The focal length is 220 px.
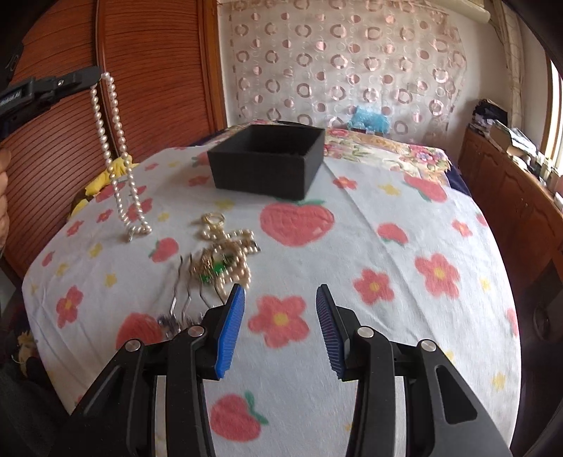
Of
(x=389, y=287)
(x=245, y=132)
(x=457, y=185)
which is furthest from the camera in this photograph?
(x=457, y=185)

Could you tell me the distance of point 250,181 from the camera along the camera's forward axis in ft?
0.851

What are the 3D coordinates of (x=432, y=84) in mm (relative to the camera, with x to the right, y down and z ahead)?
(1326, -1330, 1179)

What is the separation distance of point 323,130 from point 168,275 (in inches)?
10.88

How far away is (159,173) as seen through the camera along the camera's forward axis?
13.87 inches

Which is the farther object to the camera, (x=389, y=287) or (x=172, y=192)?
(x=172, y=192)

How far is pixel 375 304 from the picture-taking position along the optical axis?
0.153 metres

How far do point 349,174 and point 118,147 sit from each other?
951mm

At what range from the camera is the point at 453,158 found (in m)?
1.526

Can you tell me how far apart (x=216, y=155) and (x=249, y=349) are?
219 millimetres

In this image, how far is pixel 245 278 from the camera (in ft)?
0.576

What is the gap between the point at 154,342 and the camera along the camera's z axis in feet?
0.436

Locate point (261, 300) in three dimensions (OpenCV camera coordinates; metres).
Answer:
(-0.015, 0.049, 0.163)

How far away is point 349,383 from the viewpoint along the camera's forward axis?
111mm

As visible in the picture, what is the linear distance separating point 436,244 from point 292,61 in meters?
2.136

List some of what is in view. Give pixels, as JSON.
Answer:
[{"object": "pearl necklace", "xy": [109, 161]}]

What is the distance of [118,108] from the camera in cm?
61.2

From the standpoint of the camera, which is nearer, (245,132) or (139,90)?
(245,132)
